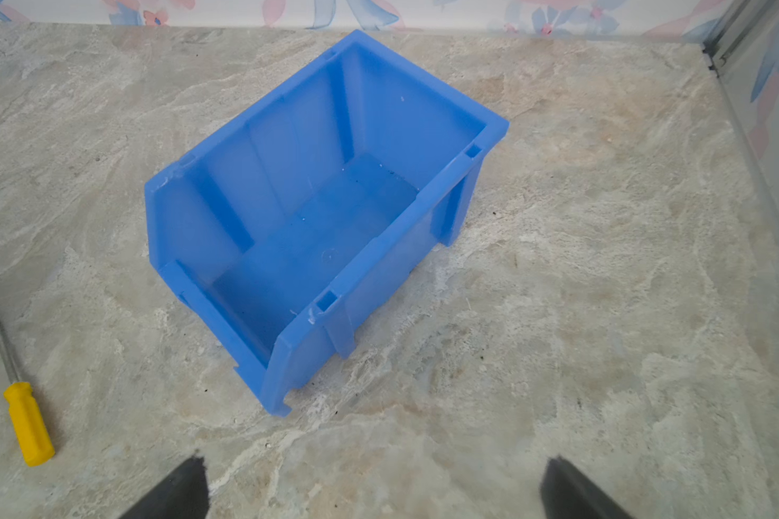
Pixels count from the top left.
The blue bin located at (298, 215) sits 291 millimetres from the gripper's fingertips.
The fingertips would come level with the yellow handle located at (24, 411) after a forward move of 145 millimetres.
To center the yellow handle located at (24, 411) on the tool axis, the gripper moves 275 millimetres to the left and 129 millimetres down.
